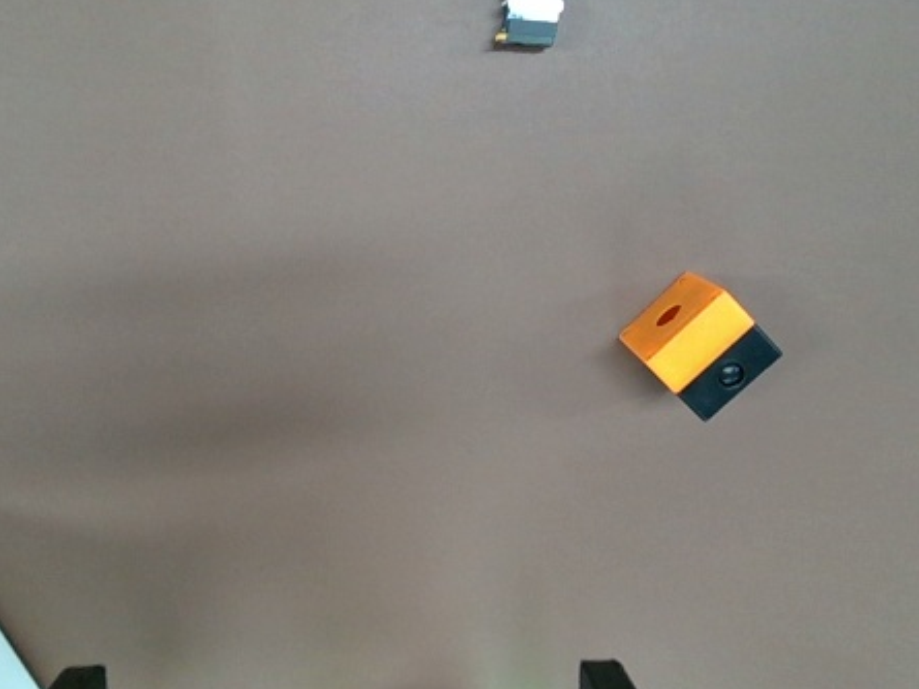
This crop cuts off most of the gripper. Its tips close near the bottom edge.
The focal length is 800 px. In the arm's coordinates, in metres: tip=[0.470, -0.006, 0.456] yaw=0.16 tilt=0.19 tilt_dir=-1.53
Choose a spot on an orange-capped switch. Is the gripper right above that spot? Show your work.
Orange-capped switch: at (692, 337)
Spot straight below the gripper: (390, 280)
Gap right in the picture ≈ 0.208 m
Gap up in the picture ≈ -0.029 m
Picture right, in the arm's axes = (cos(yaw), sin(yaw)) = (cos(0.16), sin(0.16)) = (0.987, 0.159)
Picture up, in the arm's axes = (-sin(yaw), cos(yaw)) = (-0.159, 0.987)
Move = gap right × picture right + gap up × picture up = 0.208 × (0.987, 0.159) + (-0.029) × (-0.159, 0.987) = (0.210, 0.004) m
Goal = tip + move = (0.470, -0.006) + (0.210, 0.004) = (0.680, -0.002) m
Distance to move = √(0.210² + 0.004²) = 0.210 m
Lined up (within 0.02 m)? 0.210 ≥ 0.02, so no
